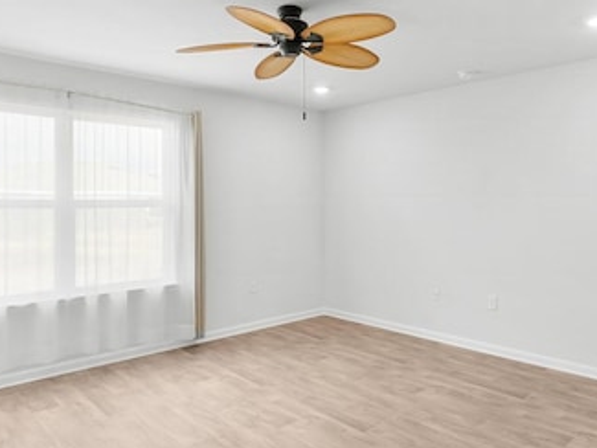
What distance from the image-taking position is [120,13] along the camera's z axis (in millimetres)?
2951

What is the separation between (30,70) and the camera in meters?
3.93

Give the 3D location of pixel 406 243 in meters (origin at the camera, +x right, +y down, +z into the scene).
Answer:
(1.19, 0.20, 5.19)

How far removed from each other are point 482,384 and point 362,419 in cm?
113

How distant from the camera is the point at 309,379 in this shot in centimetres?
394

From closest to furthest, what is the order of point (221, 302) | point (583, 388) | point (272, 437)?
point (272, 437) < point (583, 388) < point (221, 302)

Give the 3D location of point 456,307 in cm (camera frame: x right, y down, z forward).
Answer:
(158, 82, 476)

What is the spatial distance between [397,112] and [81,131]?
3134mm

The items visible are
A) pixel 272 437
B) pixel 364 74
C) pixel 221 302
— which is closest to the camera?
pixel 272 437

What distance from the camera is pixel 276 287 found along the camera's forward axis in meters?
5.65

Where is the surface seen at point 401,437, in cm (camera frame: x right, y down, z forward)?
(63, 127, 294)

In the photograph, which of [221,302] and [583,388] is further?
[221,302]

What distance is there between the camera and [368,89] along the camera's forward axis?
4.85m

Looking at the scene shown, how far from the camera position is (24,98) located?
3.87 m

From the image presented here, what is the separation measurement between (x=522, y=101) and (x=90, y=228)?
3.94 metres

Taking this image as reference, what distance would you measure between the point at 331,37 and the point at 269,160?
3.18 m

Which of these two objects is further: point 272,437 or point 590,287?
point 590,287

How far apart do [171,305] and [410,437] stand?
8.85ft

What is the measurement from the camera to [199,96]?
4.93 m

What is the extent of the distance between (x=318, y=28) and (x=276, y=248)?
3.56m

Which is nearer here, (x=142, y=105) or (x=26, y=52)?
(x=26, y=52)

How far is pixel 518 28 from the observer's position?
3.09 metres

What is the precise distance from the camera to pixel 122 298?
449cm
